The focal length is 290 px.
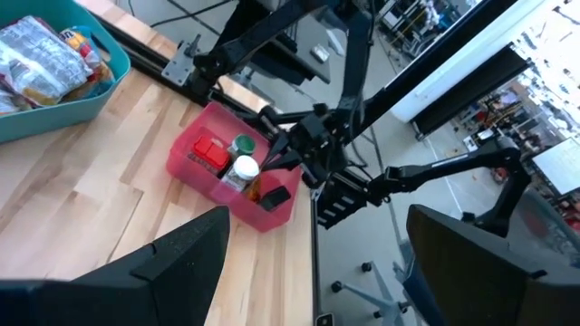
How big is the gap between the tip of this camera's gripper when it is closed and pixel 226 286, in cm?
42.9

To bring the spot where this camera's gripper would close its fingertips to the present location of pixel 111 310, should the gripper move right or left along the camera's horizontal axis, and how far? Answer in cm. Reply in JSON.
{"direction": "left", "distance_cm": 4.0}

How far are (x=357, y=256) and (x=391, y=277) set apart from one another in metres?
0.339

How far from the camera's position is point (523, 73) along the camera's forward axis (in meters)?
4.464

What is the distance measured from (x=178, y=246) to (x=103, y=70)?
50.7cm

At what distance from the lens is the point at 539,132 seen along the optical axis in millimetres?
4417

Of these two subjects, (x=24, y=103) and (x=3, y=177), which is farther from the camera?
(x=24, y=103)

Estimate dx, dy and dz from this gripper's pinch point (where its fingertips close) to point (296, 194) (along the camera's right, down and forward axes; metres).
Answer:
(0.000, 0.052, 0.628)

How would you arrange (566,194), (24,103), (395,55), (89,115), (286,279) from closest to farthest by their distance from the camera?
(24,103) < (89,115) < (286,279) < (566,194) < (395,55)

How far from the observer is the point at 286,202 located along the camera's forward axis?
1.964ft

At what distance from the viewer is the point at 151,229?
1.506 feet

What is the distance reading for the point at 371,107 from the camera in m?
0.696

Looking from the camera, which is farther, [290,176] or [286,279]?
[290,176]

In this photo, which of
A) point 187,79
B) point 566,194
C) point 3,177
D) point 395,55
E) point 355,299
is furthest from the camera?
point 395,55

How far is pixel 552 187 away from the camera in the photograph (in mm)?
4032

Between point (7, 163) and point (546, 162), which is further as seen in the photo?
point (546, 162)

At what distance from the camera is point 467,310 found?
0.250 ft

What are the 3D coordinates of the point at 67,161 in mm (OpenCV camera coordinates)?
(-339, -6, 437)

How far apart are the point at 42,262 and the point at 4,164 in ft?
0.480

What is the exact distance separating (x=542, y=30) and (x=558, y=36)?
0.229 metres

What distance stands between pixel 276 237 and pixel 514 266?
0.570m

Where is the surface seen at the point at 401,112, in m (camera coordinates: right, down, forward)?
(1.805, -0.884, 4.880)

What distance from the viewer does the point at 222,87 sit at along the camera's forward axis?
0.770 metres

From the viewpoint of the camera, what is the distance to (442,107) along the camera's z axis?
4.732 metres

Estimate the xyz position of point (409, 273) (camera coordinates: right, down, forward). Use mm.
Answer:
(597, 550, 1496)

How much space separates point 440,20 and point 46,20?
18.143 feet

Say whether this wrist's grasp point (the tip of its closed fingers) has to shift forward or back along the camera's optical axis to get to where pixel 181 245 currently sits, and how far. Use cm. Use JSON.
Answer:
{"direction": "back", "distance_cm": 3.6}
